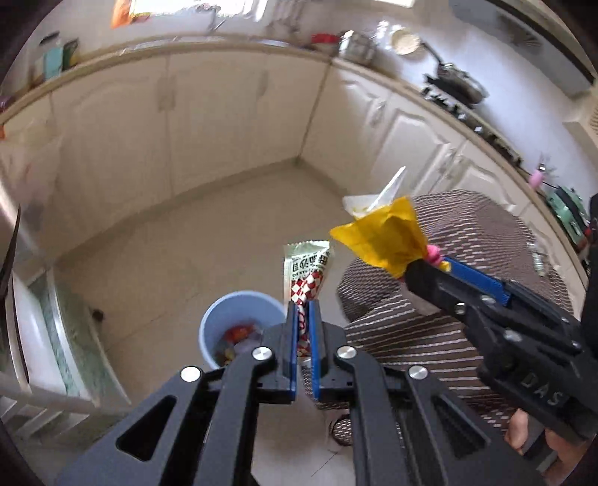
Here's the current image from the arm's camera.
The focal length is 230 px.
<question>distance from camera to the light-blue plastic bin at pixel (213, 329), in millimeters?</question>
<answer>584</answer>
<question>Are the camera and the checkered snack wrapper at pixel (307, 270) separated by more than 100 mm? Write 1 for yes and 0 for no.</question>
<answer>1</answer>
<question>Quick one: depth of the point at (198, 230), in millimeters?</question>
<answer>979</answer>
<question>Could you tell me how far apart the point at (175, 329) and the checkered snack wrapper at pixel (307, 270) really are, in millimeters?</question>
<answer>769</answer>
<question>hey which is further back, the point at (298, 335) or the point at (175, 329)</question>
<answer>point at (175, 329)</answer>
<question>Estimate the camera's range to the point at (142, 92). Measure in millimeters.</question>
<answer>501</answer>
